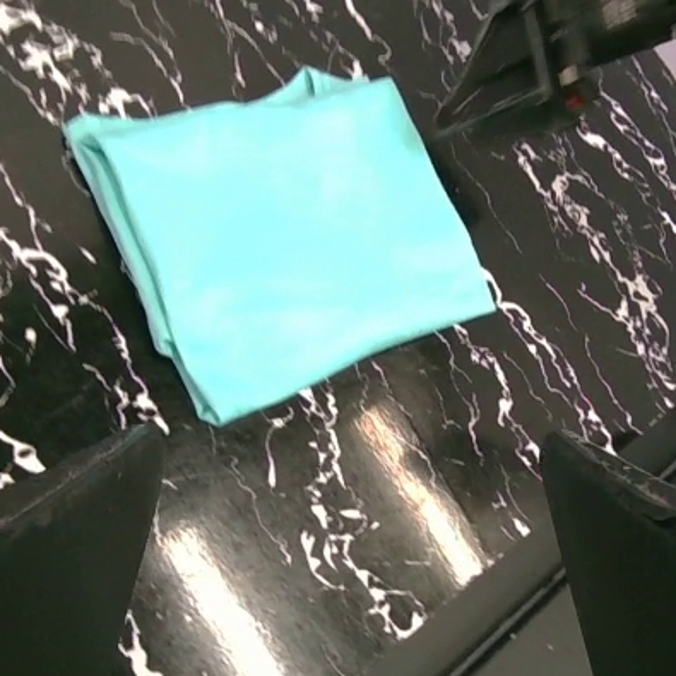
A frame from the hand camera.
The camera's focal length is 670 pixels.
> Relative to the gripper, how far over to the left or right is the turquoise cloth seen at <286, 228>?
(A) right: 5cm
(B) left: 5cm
B
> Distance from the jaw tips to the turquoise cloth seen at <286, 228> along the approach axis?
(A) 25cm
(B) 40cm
A
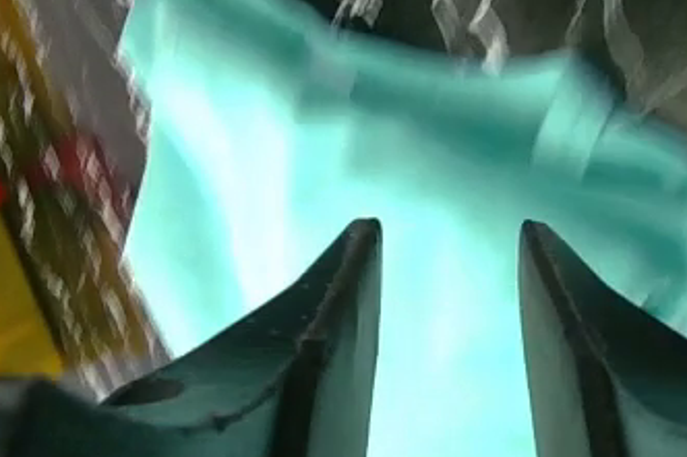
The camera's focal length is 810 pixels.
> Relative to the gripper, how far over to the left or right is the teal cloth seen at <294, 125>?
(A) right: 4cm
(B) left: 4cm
B
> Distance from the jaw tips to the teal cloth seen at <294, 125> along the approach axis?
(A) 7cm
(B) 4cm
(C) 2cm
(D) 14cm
A
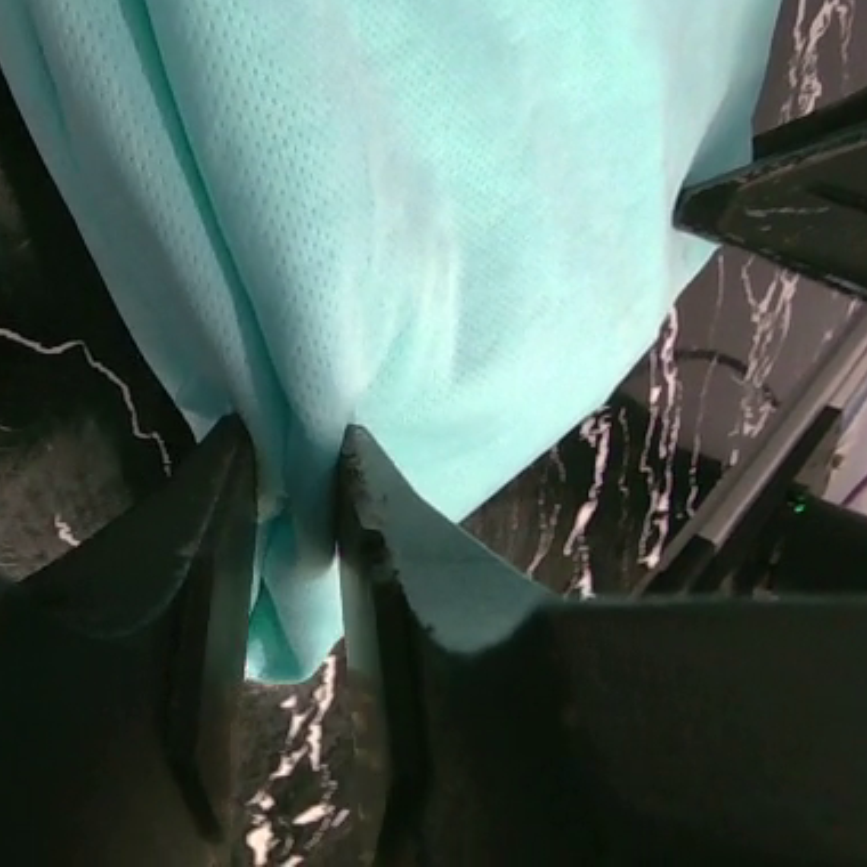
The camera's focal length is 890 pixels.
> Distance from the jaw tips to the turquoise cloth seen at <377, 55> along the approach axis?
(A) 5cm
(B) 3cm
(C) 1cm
A
